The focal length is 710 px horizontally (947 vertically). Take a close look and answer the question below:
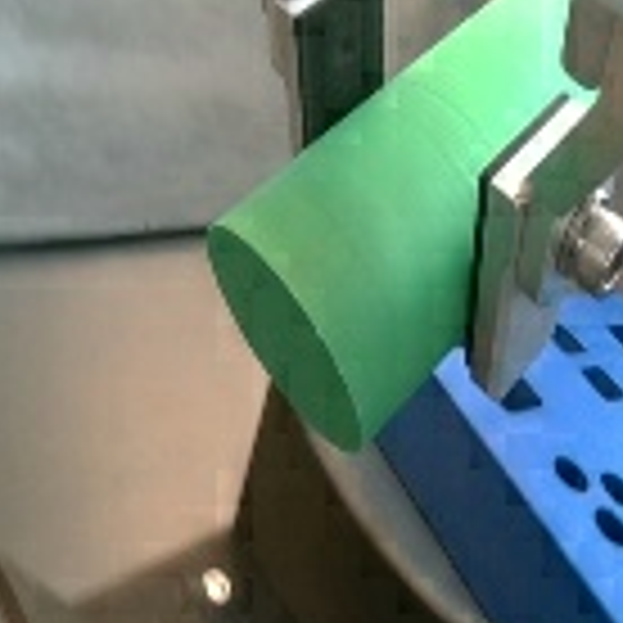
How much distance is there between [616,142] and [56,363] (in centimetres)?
28.3

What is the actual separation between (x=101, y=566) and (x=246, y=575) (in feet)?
0.174

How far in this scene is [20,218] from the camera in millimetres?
373

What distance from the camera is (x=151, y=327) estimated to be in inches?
14.59

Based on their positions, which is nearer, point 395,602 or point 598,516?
point 395,602

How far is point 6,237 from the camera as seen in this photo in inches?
14.47

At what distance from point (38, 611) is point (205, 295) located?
0.692 feet

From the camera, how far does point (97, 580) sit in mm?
259

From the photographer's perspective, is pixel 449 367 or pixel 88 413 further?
pixel 449 367

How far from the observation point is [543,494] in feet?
0.961

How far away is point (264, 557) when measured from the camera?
275mm

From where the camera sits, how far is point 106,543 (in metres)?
0.271

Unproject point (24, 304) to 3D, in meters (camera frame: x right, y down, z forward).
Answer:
(-0.135, -0.002, 0.350)

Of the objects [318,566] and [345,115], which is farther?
[318,566]

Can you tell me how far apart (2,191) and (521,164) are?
1.055ft

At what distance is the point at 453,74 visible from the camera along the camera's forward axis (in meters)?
0.132

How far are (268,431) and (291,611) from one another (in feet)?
0.174

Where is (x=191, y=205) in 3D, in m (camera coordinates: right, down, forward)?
(-0.071, -0.047, 0.441)

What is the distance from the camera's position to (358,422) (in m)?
0.114

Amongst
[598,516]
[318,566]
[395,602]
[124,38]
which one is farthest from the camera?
[124,38]

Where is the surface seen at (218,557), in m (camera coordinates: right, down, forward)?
(-0.036, 0.072, 0.274)

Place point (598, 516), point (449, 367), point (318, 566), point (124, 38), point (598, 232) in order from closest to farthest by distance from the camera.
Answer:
point (598, 232) → point (318, 566) → point (598, 516) → point (449, 367) → point (124, 38)
